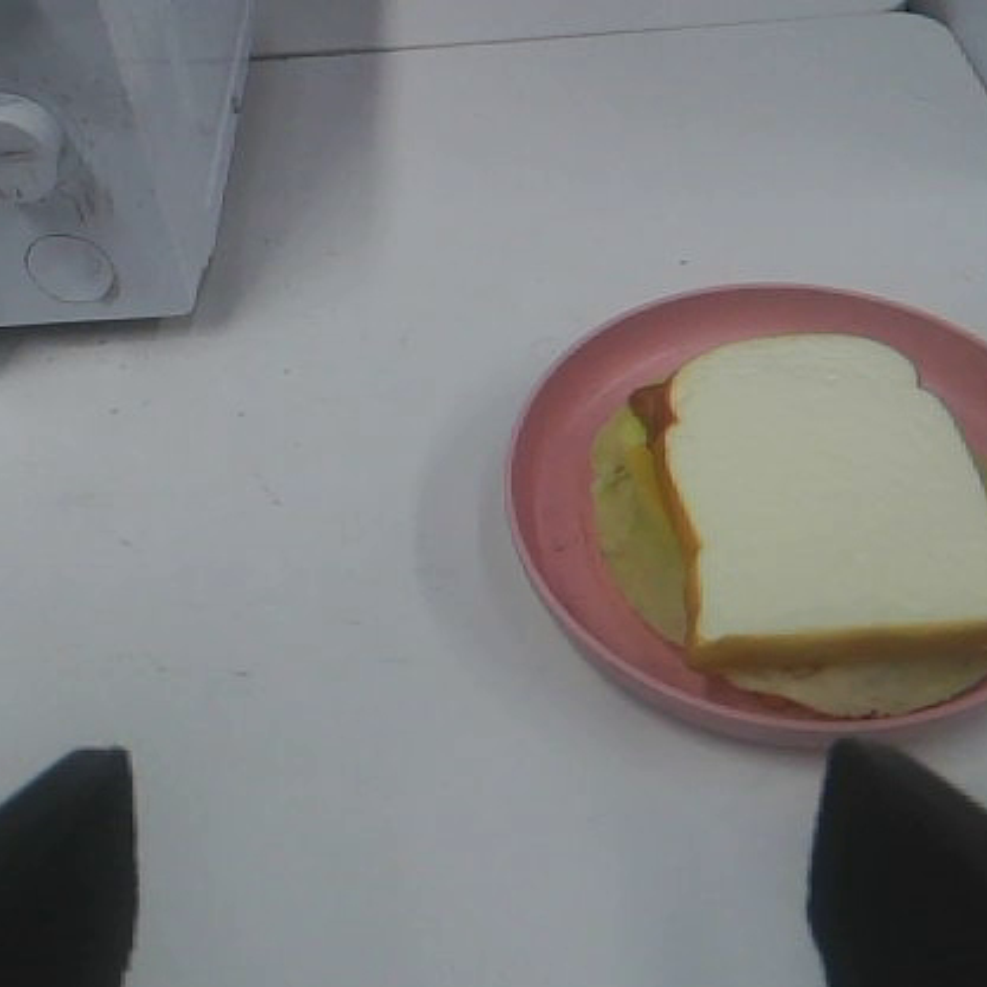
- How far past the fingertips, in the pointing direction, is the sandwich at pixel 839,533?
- ~10.0 inches
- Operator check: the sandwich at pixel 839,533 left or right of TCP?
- right
